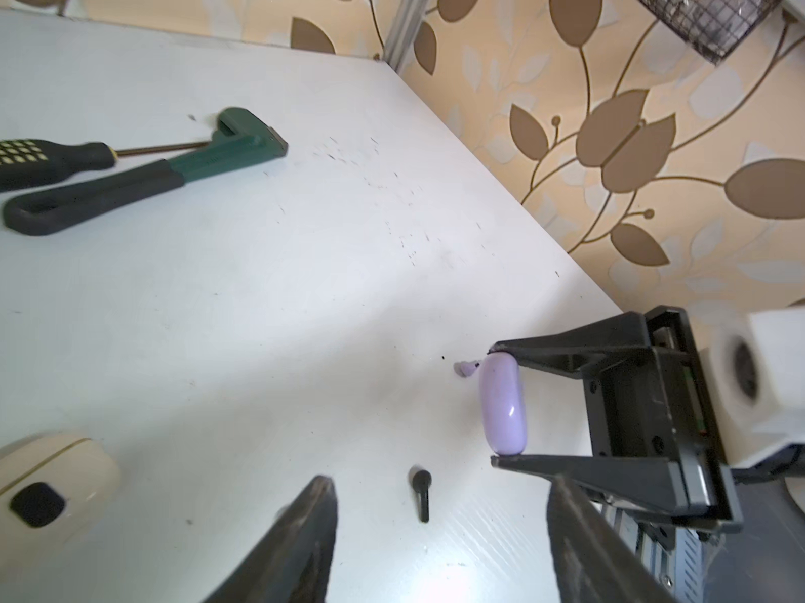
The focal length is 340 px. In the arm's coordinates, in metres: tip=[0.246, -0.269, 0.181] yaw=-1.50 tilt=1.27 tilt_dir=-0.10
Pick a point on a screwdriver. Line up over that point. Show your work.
Screwdriver: at (61, 161)
Spot straight below the gripper: (302, 579)
Offset right in the picture ≈ -0.230 m
Offset up in the picture ≈ 0.206 m
Picture right, in the arm's axes = (cos(yaw), sin(yaw)) = (cos(-1.50), sin(-1.50)) = (0.071, -0.997)
Picture up, in the arm's axes = (-sin(yaw), cos(yaw)) = (0.997, 0.071)
Move = offset right * picture right + offset up * picture up = -0.230 * (0.071, -0.997) + 0.206 * (0.997, 0.071) = (0.189, 0.244) m
Goal = tip + move = (0.246, -0.269) + (0.189, 0.244) = (0.435, -0.025) m
Distance to move = sqrt(0.189^2 + 0.244^2) = 0.309 m
Already lined up (within 0.02 m)? 0.309 >= 0.02, so no
